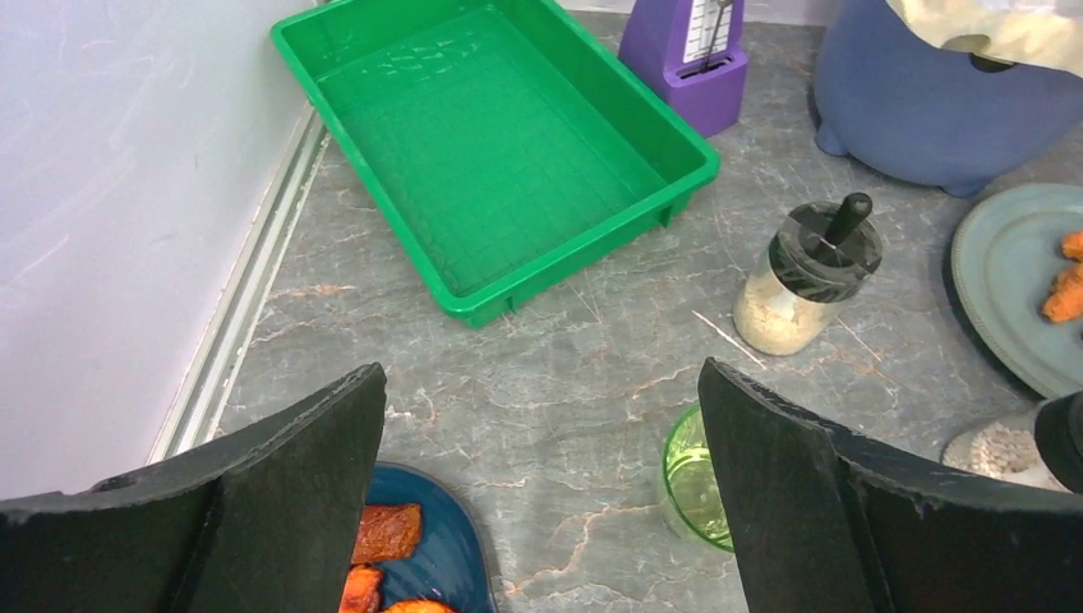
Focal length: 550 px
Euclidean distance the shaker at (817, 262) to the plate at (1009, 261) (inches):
9.5
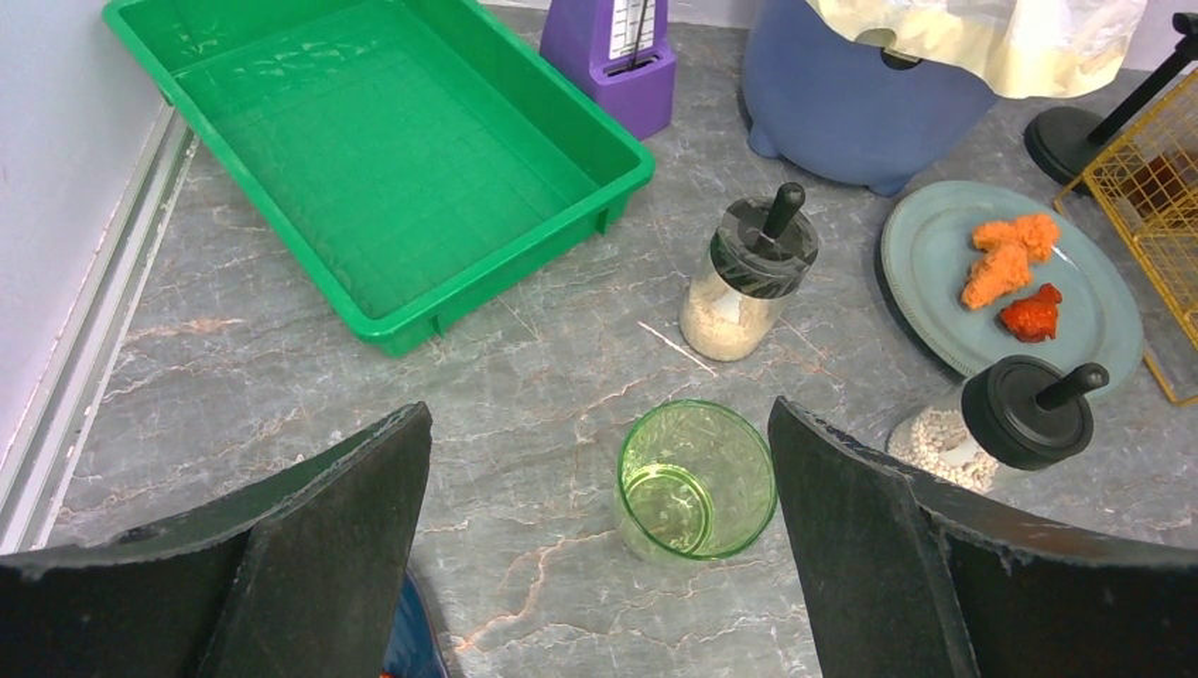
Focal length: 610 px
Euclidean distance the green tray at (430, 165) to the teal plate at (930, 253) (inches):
16.6
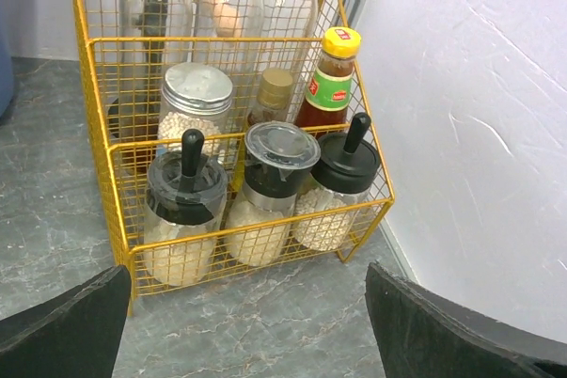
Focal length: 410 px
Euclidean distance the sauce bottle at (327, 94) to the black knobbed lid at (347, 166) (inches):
2.9
